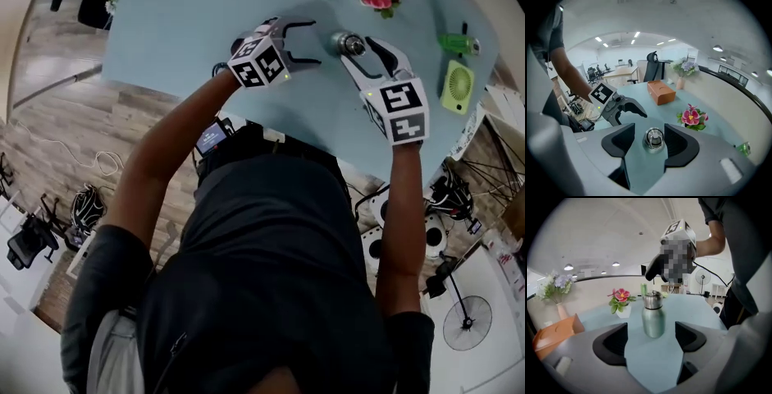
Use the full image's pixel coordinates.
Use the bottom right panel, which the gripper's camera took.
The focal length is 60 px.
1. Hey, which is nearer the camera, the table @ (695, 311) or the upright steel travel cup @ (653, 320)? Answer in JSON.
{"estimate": "upright steel travel cup"}
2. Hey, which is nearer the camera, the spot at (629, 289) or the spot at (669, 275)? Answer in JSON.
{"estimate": "spot at (669, 275)"}
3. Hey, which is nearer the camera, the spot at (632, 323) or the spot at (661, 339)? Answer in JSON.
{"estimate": "spot at (661, 339)"}
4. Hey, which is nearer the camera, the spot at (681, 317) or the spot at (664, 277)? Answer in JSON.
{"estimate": "spot at (664, 277)"}
